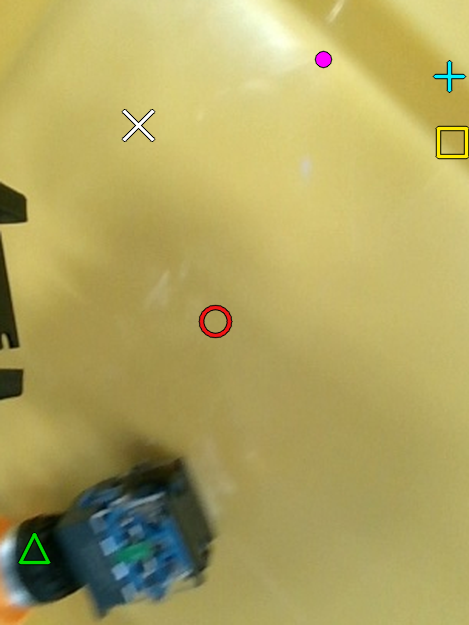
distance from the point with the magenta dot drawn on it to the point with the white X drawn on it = 5.9cm
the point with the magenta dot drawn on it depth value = 17.7cm
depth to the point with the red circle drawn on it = 19.7cm
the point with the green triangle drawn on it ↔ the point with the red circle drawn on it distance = 9.6cm
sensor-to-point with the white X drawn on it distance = 18.8cm
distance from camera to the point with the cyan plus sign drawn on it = 15.7cm
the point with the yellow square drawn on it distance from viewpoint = 17.3cm
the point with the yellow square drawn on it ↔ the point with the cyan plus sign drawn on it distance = 2.1cm
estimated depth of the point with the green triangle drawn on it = 19.1cm
